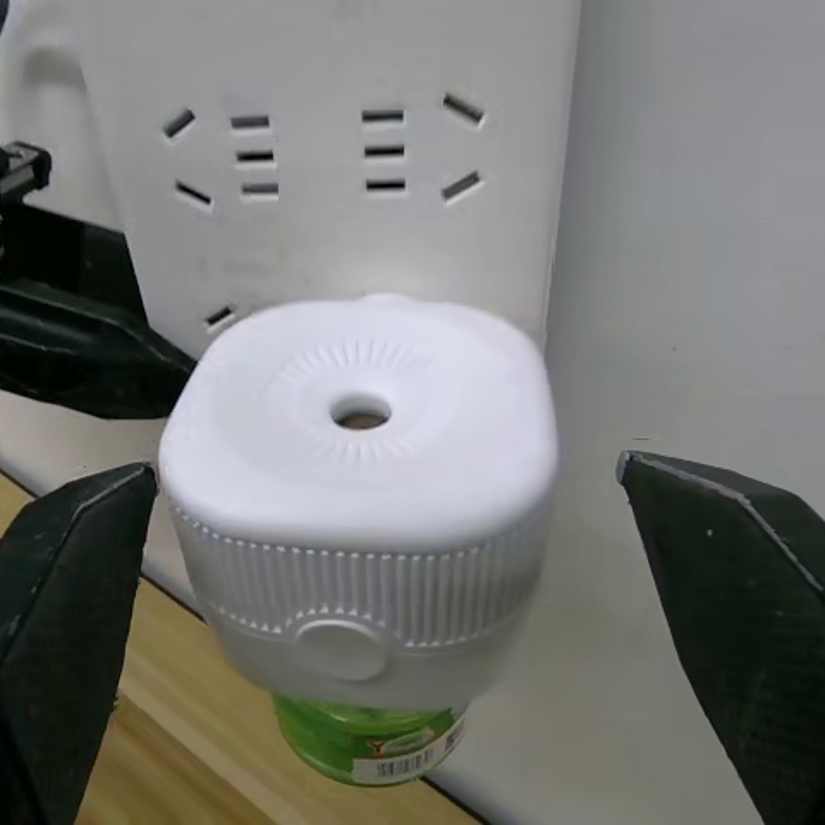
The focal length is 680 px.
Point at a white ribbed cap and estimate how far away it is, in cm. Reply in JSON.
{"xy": [361, 562], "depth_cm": 8.5}
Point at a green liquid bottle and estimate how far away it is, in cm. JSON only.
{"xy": [361, 746], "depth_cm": 12.3}
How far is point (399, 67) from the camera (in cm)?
10.7
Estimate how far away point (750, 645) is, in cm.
7.3
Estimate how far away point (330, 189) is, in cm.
12.2
